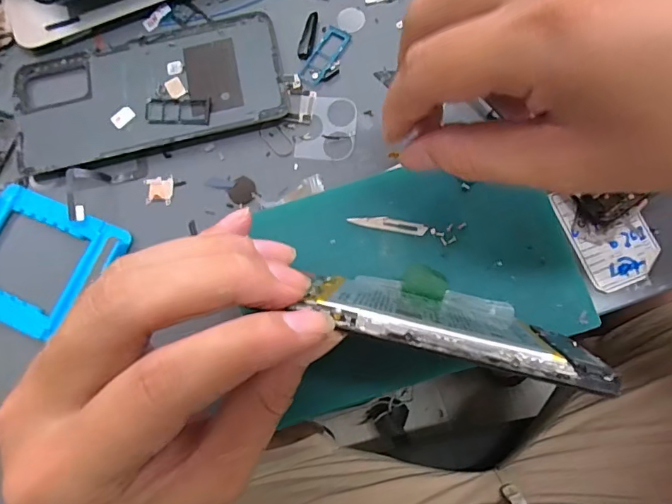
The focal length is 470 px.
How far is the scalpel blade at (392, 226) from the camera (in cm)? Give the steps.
Opposite edges: (348, 218), (428, 231)
True size ≈ 4.1 cm
Apparent size = √((428 - 348)² + (231 - 218)²) = 81 px
Distance from the camera = focal length · true size / apparent size = 470 · 4.1 / 81 = 23.8 cm
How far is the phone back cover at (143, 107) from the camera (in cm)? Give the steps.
Opposite edges: (16, 125), (280, 62)
True size ≈ 16.0 cm
Apparent size = √((280 - 16)² + (125 - 62)²) = 271 px
Distance from the camera = focal length · true size / apparent size = 470 · 16.0 / 271 = 27.7 cm
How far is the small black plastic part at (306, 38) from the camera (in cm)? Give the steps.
Opposite edges: (317, 12), (301, 60)
True size ≈ 3.0 cm
Apparent size = √((317 - 301)² + (60 - 12)²) = 51 px
Distance from the camera = focal length · true size / apparent size = 470 · 3.0 / 51 = 27.6 cm
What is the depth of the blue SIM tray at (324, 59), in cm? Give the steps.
Opposite edges: (341, 29), (311, 85)
True size ≈ 3.8 cm
Apparent size = √((341 - 311)² + (85 - 29)²) = 64 px
Distance from the camera = focal length · true size / apparent size = 470 · 3.8 / 64 = 27.9 cm
